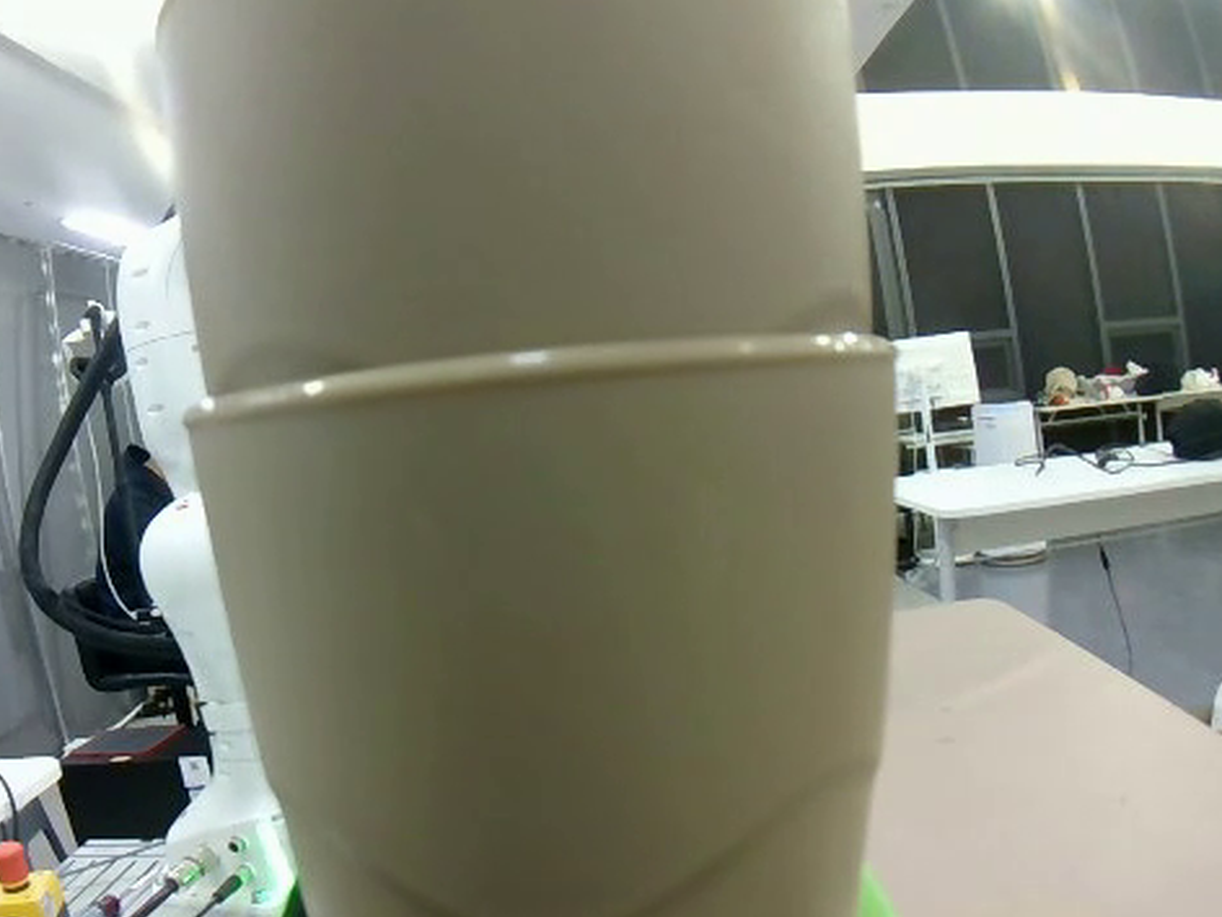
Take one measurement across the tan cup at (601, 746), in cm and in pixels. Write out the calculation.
Physical size ≈ 5.8 cm
Edge pixels: (265, 760), (879, 735)
Size in pixels = sqrt((879 - 265)^2 + (760 - 735)^2) = 615 px
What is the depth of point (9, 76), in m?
2.81
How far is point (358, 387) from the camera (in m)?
0.07
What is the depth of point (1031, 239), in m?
5.26
